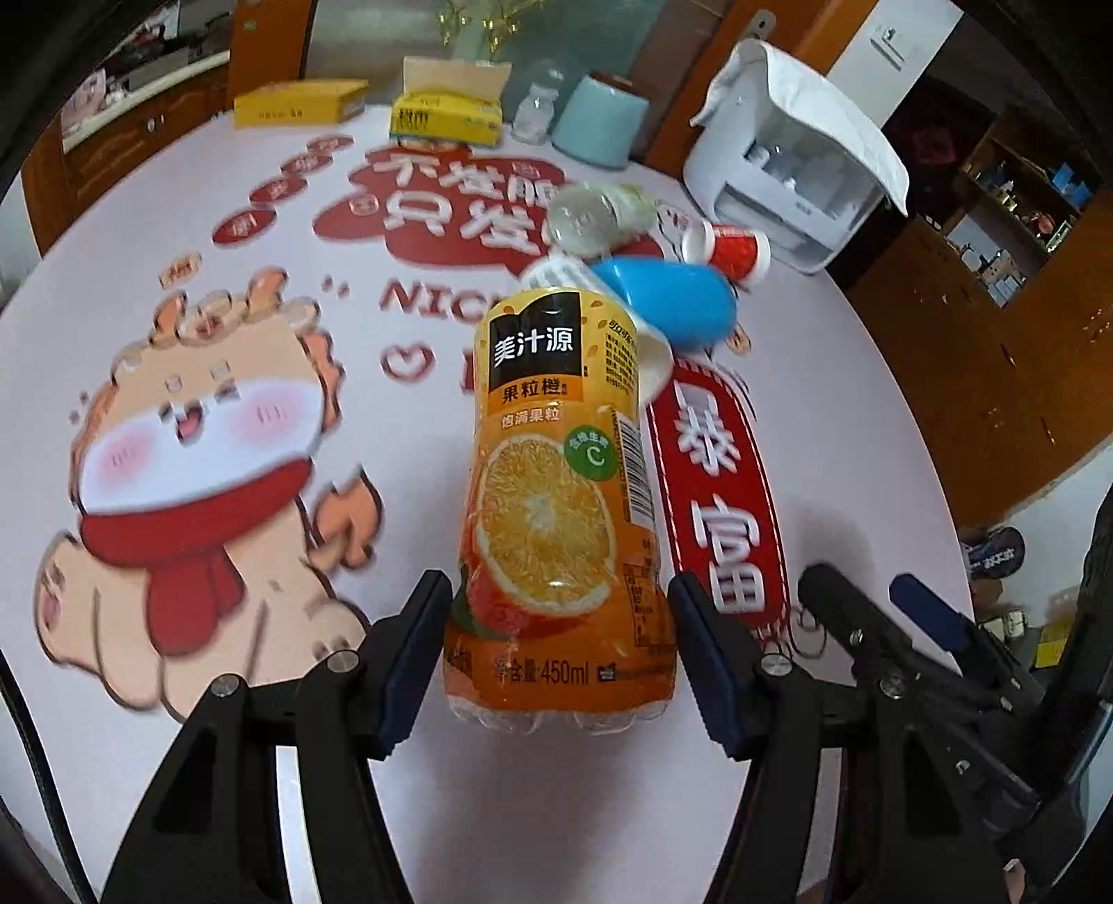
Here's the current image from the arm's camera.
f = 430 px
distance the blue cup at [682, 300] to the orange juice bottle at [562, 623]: 9.3 inches
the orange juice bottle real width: 1.9 inches
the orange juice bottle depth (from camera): 3.5 inches
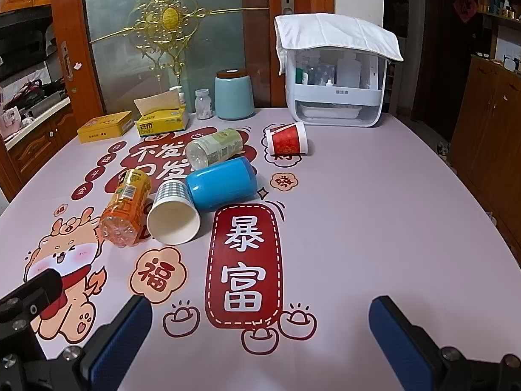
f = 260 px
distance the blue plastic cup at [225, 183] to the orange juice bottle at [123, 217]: 6.2 inches
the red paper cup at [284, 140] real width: 3.1 inches
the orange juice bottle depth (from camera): 12.7 inches
